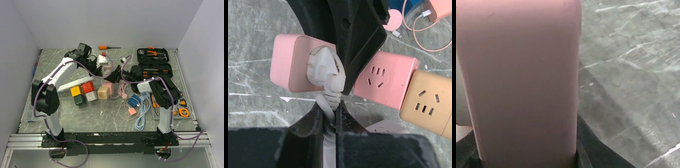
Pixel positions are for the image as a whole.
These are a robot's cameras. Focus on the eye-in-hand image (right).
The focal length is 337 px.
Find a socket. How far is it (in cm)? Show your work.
Position in the image: (521, 63)
Edge pixels: (469, 107), (576, 107)
Apparent size = 576 - 469 = 107 px
Actual size ≈ 2.6 cm
Distance from the camera = focal length * actual size / apparent size = 337 * 2.6 / 107 = 8.2 cm
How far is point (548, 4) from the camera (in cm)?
7.0
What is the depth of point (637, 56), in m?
0.315
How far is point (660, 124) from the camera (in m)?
0.263
